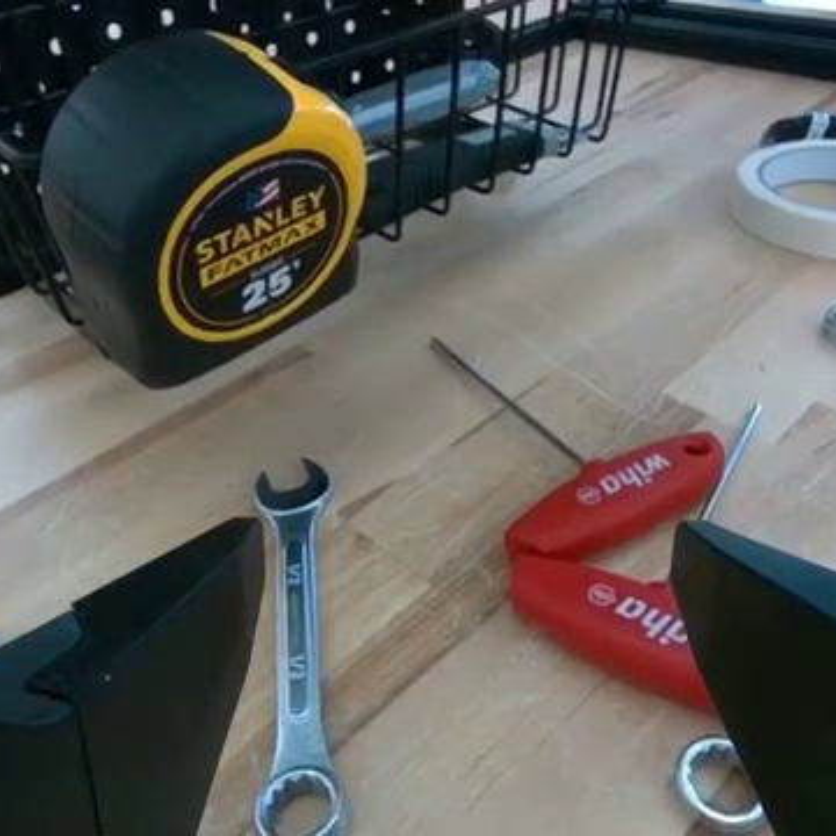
In tool terms, how much left/right and up/down until the tool tip points at the silver wrench at (x=291, y=651) in m? Reply in plain English.
To face the silver wrench at (x=291, y=651) head-on, the hand should translate 0.040 meters left and 0.076 meters down.

After going 0.17 meters forward, am I still short of the silver wrench at (x=291, y=651)? Answer yes or no.
No

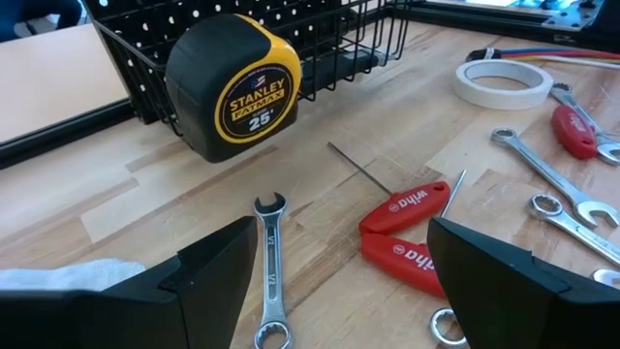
In tool terms, how much left/right and up/down until the tool tip points at the wrench in m? Reply in plain English.
To face the wrench head-on, the hand should translate 0.040 meters left and 0.074 meters down.

After going 0.2 meters forward, am I still short of the wrench? Answer yes or no.
No

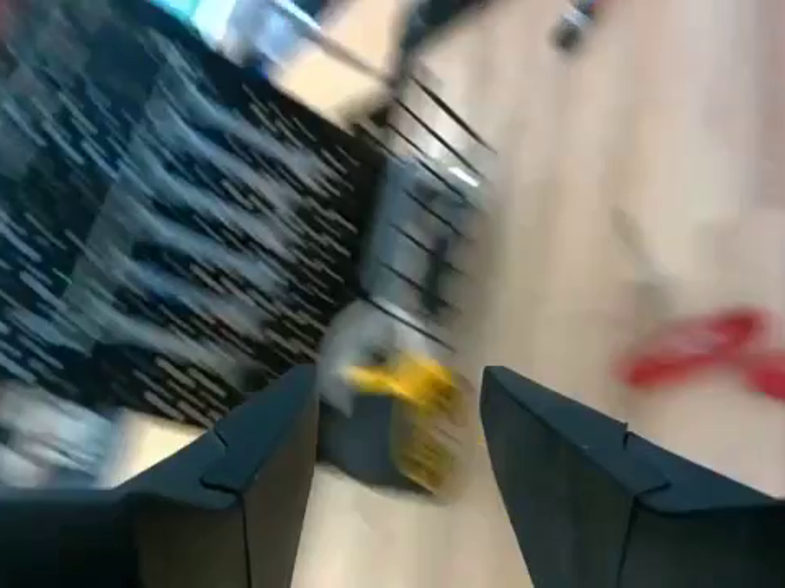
After going 0.4 meters forward, am I still short of the pliers at (x=735, y=330)? Answer yes or no.
No

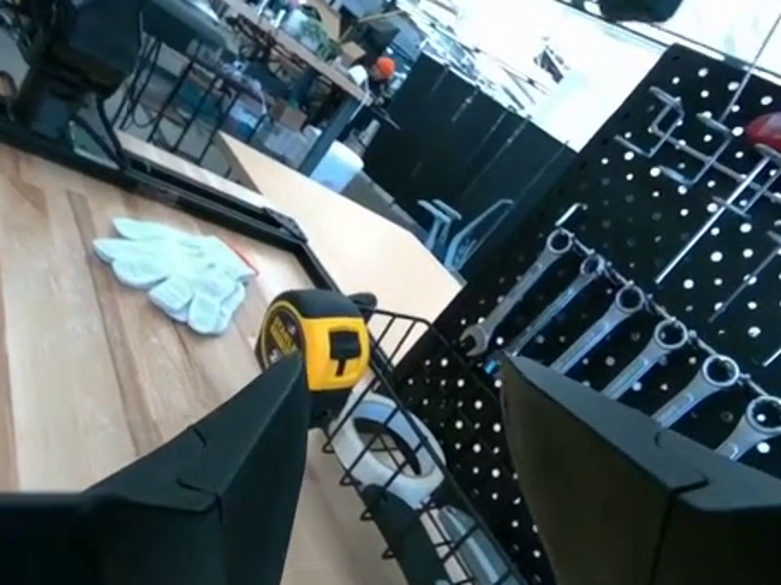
After going 0.1 meters forward, am I still short of the board at (x=761, y=319)? Answer yes or no.
Yes

